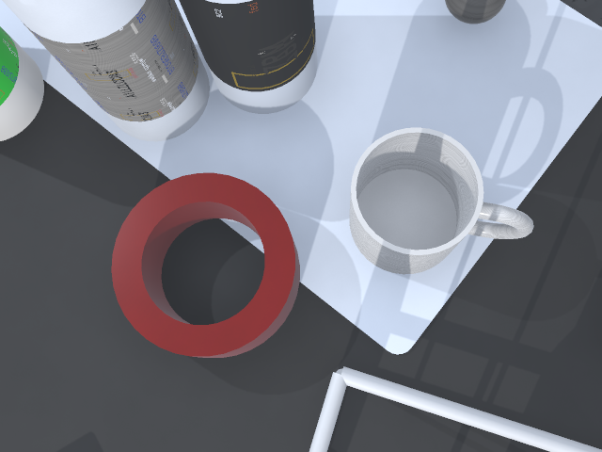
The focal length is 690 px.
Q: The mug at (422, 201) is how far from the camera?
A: The depth is 18.3 inches.
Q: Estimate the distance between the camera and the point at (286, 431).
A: I'd say 17.5 inches.
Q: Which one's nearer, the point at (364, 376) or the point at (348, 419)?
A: The point at (364, 376) is nearer the lens.
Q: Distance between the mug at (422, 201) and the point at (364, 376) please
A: The distance is about 9.7 inches.
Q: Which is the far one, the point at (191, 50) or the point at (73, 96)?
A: The point at (73, 96) is the farther one.
